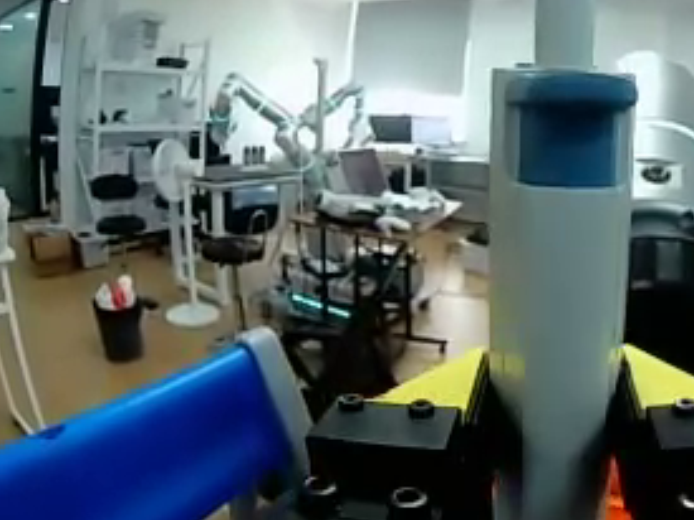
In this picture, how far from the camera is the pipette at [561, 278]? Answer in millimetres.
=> 81
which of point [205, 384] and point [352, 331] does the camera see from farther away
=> point [352, 331]
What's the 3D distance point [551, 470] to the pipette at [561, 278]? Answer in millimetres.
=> 37
